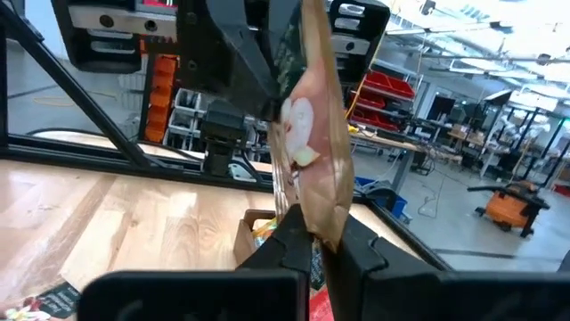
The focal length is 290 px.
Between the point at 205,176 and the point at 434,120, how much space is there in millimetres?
4979

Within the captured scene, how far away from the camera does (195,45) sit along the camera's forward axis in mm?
149

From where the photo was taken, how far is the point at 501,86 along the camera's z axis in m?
4.622

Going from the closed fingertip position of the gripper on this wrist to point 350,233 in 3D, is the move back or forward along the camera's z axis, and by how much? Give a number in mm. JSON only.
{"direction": "back", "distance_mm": 32}

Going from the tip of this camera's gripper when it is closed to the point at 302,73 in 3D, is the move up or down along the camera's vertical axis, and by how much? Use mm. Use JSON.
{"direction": "up", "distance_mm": 48}

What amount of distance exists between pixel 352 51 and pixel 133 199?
16.30 inches

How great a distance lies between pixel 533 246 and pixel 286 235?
13.731 ft

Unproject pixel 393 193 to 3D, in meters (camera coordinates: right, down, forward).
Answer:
(0.267, 0.078, 0.722)

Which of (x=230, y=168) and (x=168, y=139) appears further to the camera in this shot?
(x=168, y=139)

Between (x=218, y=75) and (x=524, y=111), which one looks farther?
(x=524, y=111)

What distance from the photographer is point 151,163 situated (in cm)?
53.9

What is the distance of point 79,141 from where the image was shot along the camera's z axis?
0.570m

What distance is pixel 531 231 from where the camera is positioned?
3.321 m

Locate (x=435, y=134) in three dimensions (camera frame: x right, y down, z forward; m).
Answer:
(2.356, -0.453, 4.560)

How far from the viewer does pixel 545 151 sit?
4.241 meters

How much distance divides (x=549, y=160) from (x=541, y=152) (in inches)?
6.07

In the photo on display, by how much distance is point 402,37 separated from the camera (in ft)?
15.955

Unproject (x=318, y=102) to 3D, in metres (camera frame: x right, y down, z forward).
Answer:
(0.010, -0.018, 0.088)

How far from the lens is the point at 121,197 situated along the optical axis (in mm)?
453

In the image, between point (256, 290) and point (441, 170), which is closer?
point (256, 290)

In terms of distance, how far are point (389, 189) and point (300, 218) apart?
2.233 ft

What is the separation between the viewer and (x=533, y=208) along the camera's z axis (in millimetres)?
3267

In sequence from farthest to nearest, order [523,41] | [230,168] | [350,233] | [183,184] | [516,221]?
[523,41], [516,221], [230,168], [183,184], [350,233]

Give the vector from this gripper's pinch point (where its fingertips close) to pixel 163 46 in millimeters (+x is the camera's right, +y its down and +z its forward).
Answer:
(-80, -84, 52)

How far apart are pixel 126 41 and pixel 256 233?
0.879ft

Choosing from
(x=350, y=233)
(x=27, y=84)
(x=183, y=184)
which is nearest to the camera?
(x=350, y=233)

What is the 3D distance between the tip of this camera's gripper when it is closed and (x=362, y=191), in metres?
0.632
